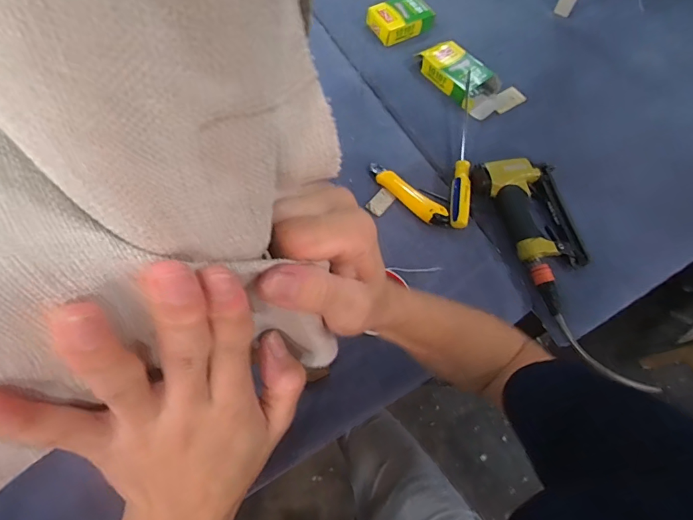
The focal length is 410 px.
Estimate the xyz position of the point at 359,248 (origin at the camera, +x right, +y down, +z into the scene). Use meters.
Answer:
(0.007, -0.006, 0.221)

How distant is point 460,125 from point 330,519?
42.11 inches

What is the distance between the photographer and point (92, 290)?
144 millimetres

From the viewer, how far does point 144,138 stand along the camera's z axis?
0.13 meters

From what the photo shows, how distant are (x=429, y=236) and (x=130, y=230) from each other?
54.2 cm

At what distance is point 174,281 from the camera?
5.83 inches

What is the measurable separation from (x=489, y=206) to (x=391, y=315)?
0.42 m

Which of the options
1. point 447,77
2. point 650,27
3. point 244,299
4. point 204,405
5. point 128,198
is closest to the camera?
point 128,198

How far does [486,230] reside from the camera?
0.65 meters

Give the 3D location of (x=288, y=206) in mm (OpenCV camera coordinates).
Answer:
(-30, -28, 219)

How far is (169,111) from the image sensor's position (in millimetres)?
133

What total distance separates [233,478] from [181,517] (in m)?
0.03

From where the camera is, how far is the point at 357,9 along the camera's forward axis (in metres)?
0.85

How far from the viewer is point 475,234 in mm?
657

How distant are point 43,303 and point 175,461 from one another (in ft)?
0.36

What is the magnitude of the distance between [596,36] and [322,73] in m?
0.61

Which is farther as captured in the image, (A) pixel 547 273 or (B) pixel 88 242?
(A) pixel 547 273

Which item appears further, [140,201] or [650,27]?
[650,27]

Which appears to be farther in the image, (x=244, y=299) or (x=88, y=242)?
(x=244, y=299)

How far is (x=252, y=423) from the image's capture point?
22.5 cm

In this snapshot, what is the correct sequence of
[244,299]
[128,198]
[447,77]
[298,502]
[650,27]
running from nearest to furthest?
[128,198] → [244,299] → [447,77] → [650,27] → [298,502]

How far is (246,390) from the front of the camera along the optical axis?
0.21 m

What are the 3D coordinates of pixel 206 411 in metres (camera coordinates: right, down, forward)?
(-0.067, 0.074, 0.206)
